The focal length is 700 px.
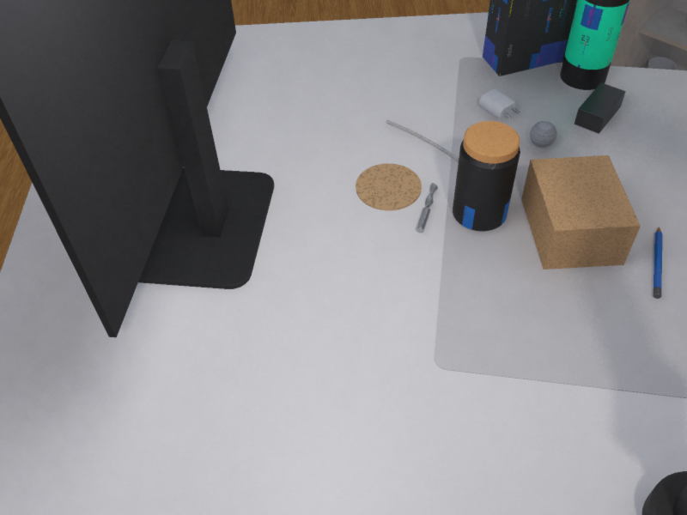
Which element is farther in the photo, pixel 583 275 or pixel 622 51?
pixel 622 51

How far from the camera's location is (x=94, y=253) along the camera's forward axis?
64.5cm

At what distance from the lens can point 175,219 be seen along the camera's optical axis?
988 millimetres

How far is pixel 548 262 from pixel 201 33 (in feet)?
1.77

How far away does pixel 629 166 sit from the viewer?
1.05 m

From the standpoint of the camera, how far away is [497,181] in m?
0.89

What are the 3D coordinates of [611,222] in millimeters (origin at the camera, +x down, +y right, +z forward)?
(-43, 332, 868)

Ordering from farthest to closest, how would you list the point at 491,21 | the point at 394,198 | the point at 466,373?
the point at 491,21 → the point at 394,198 → the point at 466,373

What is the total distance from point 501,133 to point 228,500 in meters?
0.55

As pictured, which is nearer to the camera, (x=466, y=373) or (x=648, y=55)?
(x=466, y=373)

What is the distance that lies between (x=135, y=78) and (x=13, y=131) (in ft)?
0.73

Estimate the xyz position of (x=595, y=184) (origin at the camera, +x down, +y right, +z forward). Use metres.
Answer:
(-0.095, 0.329, 0.912)

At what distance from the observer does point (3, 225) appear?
80.42 inches

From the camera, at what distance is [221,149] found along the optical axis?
110.0 centimetres

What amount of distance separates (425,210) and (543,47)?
1.380 feet

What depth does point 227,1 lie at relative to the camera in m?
1.02

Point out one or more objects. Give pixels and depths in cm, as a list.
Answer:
- pencil [658, 264]: 90.8 cm
- jar [485, 175]: 88.3 cm

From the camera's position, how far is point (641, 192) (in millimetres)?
1008
